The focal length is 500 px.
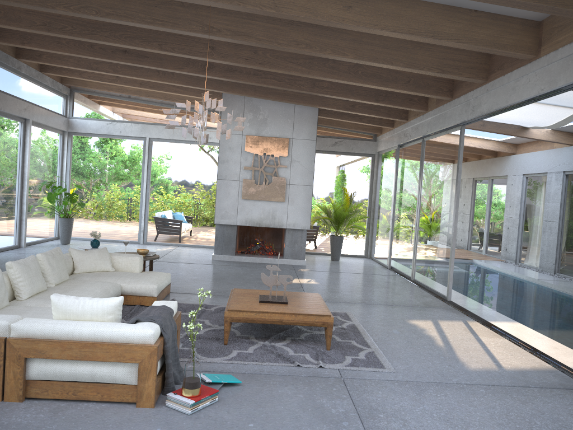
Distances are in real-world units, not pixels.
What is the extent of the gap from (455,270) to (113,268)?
8.46 meters

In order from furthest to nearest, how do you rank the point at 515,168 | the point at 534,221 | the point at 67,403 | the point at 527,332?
the point at 515,168 → the point at 534,221 → the point at 527,332 → the point at 67,403

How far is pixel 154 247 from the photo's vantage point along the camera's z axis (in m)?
12.1

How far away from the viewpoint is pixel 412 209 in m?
9.89

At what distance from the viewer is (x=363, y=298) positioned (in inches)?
296

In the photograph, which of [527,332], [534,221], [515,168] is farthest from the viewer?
[515,168]

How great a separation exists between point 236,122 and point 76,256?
16.6 feet

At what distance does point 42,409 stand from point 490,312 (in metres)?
5.99

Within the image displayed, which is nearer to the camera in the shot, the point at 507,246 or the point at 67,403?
the point at 67,403

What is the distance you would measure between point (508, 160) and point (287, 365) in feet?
40.9

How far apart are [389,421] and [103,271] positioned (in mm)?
4446

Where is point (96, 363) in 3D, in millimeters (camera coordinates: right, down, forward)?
(-1260, 986, 3292)

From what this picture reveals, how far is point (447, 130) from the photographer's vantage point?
27.0 feet

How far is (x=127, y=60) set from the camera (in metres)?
8.53

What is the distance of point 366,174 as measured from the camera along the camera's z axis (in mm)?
12799

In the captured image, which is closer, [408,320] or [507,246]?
[408,320]

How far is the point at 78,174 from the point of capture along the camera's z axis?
1243cm

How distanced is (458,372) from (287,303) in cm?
174

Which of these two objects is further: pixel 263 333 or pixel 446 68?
pixel 446 68

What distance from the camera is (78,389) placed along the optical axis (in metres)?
3.30

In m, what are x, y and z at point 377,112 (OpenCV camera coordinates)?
(1.83, -2.06, 9.98)

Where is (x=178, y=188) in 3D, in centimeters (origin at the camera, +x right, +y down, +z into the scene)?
(-274, -67, 1256)

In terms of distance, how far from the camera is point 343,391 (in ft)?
12.5
